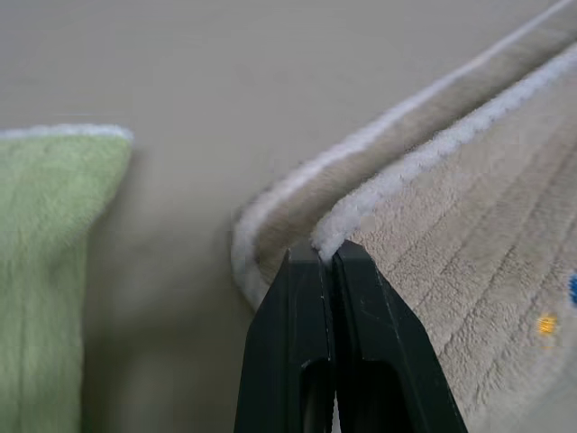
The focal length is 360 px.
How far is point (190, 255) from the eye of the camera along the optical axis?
0.15 meters

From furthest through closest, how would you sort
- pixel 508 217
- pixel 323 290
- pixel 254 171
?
pixel 254 171 → pixel 508 217 → pixel 323 290

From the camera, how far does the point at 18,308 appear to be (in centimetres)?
10.3

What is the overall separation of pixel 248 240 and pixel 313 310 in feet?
0.27

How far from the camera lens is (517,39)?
264 mm

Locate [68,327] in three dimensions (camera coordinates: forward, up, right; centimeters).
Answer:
(11.1, -3.5, -7.0)

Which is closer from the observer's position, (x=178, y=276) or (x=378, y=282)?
(x=378, y=282)

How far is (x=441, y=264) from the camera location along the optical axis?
12.1 cm

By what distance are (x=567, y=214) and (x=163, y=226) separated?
0.17m

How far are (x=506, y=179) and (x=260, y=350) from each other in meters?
0.14

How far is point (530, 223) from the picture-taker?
0.14 metres

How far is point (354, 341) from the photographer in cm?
6.2

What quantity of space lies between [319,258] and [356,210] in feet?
0.11

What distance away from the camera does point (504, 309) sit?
0.379 feet

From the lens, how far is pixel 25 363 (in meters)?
0.10

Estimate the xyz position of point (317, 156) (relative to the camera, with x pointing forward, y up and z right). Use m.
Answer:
(0.181, 0.031, 0.015)

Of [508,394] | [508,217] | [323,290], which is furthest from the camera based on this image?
[508,217]

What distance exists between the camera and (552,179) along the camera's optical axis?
0.493ft

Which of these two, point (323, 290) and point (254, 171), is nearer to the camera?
point (323, 290)

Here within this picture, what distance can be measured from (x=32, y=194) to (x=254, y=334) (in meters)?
0.11

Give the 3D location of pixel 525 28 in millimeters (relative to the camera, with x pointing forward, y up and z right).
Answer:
(275, 149, 186)

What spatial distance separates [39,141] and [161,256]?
66mm

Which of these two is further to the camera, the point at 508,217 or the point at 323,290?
the point at 508,217
